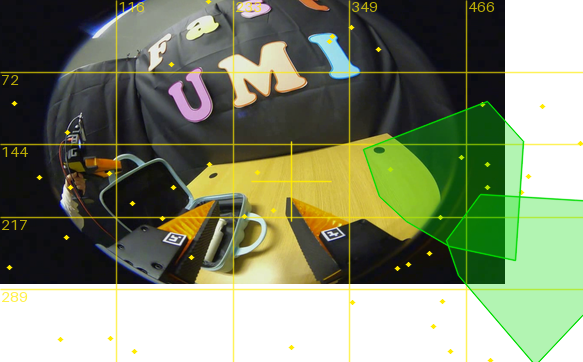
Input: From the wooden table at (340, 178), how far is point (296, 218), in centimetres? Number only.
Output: 41.1
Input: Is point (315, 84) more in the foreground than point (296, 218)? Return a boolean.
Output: False
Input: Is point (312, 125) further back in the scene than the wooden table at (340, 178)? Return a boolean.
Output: True
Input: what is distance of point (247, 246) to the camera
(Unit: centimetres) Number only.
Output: 26.8
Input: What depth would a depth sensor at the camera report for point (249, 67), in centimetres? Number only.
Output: 58.0
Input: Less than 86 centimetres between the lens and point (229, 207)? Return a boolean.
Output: True
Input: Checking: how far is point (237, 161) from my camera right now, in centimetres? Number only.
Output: 82.6
